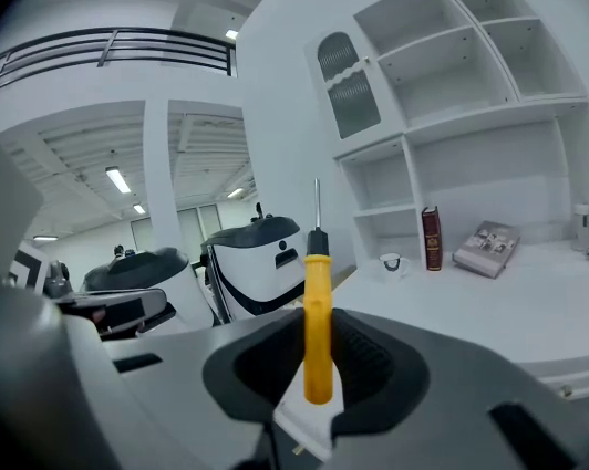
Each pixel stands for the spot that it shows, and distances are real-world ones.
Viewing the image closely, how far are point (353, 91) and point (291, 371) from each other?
79.4cm

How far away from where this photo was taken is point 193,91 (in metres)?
1.258

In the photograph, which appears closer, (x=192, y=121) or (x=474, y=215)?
(x=474, y=215)

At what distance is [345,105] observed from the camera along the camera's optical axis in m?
0.539

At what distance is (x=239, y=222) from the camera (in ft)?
17.866

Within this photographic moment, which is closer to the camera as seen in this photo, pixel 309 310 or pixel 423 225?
pixel 309 310

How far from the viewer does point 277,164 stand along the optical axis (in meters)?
1.383

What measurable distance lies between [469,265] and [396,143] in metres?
0.508

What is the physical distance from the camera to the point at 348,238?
3.377 feet

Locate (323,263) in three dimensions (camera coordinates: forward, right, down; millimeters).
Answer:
(116, 20, 20)

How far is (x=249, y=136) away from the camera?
1.622 meters

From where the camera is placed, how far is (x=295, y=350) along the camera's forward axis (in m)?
0.095

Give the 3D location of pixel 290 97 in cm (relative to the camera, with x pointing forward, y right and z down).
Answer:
(106.0, -6.1, -104.8)

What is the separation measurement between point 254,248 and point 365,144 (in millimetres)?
686

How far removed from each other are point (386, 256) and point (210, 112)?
7.057 ft

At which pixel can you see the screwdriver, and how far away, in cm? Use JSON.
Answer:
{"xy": [318, 309], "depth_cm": 10.5}

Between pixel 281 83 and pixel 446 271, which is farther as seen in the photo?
pixel 281 83

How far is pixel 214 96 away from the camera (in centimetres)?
140.5
